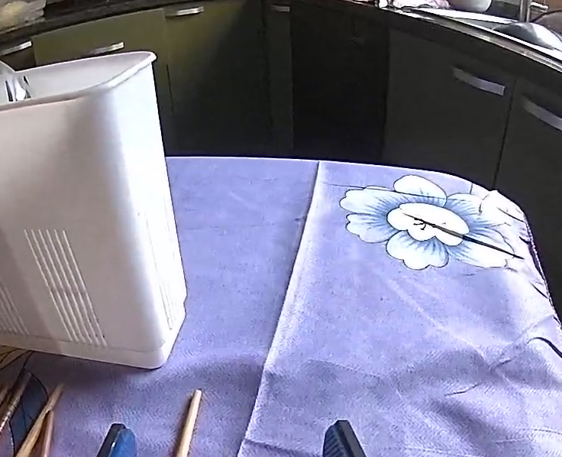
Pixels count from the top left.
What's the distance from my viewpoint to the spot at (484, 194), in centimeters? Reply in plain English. Looking through the camera, the spot at (484, 194) is about 41.5 centimeters away.
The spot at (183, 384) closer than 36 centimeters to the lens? Yes
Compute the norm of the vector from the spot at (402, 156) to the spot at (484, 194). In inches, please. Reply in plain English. The vector from the spot at (402, 156) to the spot at (484, 194) has a length of 28.7 inches.
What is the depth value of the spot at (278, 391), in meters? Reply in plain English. From the lens, the spot at (278, 391) is about 0.231 meters away.
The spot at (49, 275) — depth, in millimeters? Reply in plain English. From the viewpoint of this photo, the spot at (49, 275) is 208 millimeters away.
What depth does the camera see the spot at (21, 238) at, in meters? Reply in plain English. Along the camera's viewing axis, the spot at (21, 238) is 0.198 meters out.
